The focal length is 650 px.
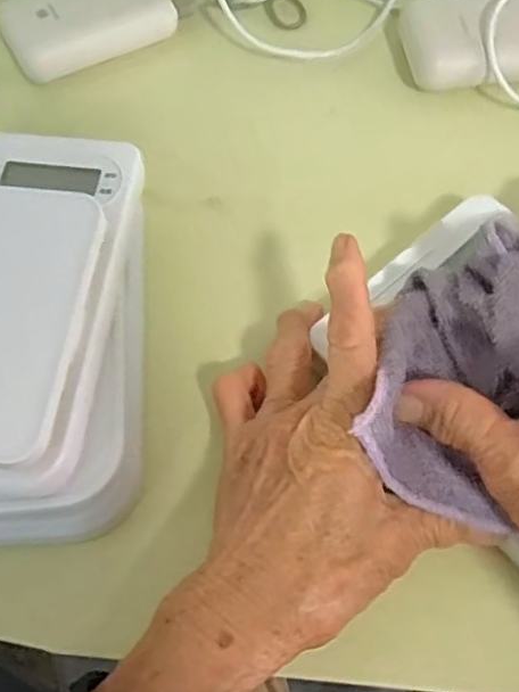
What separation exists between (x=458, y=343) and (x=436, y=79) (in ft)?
0.653

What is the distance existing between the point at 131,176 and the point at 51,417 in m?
0.131

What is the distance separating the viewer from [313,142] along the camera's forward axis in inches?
15.59

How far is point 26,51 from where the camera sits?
1.321 ft

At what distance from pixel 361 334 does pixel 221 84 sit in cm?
23.2

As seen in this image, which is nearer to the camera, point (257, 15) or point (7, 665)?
point (7, 665)

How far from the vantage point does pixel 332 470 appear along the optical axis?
0.243 meters

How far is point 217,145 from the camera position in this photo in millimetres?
394

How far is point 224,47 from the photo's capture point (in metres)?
0.427

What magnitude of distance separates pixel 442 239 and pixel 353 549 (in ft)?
0.561

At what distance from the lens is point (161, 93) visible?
0.412 m

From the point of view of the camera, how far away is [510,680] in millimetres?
271

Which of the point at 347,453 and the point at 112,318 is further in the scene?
the point at 112,318

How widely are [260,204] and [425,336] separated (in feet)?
0.431

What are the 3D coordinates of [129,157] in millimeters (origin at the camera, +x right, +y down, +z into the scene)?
(-64, -92, 320)

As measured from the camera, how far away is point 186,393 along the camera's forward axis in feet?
1.050

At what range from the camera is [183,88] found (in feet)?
1.355

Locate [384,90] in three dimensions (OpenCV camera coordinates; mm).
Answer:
(79, -162, 415)

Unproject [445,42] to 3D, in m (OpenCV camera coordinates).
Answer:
(0.114, -0.186, 0.403)

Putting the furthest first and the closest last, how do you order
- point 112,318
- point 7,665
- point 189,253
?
point 189,253, point 112,318, point 7,665

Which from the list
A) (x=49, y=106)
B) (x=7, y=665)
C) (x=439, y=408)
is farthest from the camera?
(x=49, y=106)

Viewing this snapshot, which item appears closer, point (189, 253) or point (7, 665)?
point (7, 665)

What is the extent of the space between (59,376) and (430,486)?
0.156 meters
